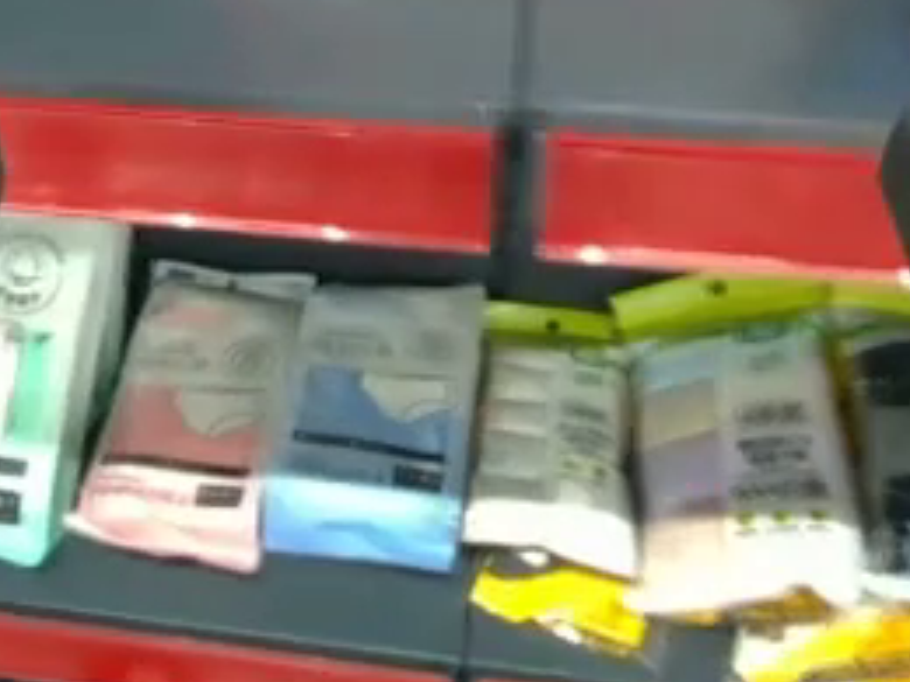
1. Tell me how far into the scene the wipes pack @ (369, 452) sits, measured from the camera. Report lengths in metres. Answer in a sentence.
From the lens, the wipes pack @ (369, 452) is about 0.70 m away.
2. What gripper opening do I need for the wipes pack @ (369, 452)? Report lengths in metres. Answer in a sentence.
The physical width of the wipes pack @ (369, 452) comes out to 0.11 m.
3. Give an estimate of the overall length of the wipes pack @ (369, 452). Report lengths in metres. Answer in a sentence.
Tip to tip, the wipes pack @ (369, 452) measures about 0.18 m.
